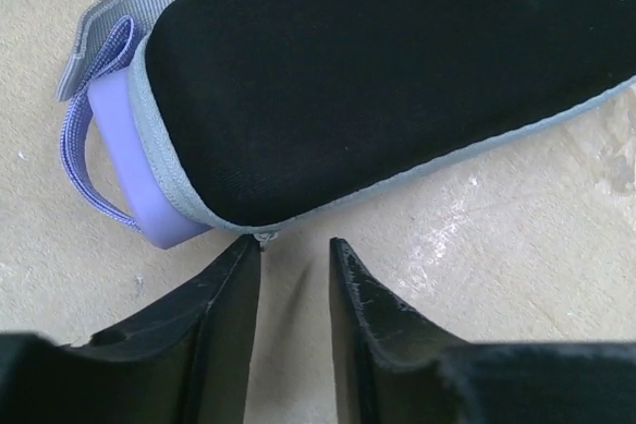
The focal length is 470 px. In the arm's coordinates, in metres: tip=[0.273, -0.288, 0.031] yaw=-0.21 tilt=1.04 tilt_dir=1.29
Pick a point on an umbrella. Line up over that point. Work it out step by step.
Umbrella: pixel (394, 47)
Spot straight below the gripper: (289, 249)
Gap right in the image ≈ 0.023 m
Gap up in the image ≈ 0.052 m
Image right, in the arm's axes = (cos(yaw), sin(yaw)) = (cos(-0.21), sin(-0.21)) = (0.978, -0.208)
Image up, in the arm's axes = (-sin(yaw), cos(yaw)) = (0.208, 0.978)
Move = gap right · image right + gap up · image up = 0.023 · (0.978, -0.208) + 0.052 · (0.208, 0.978) = (0.033, 0.046) m
New position = tip + move = (0.273, -0.288) + (0.033, 0.046) = (0.306, -0.242) m
Distance to move = √(0.033² + 0.046²) = 0.057 m
Already lined up (within 0.02 m)? 0.057 ≥ 0.02, so no
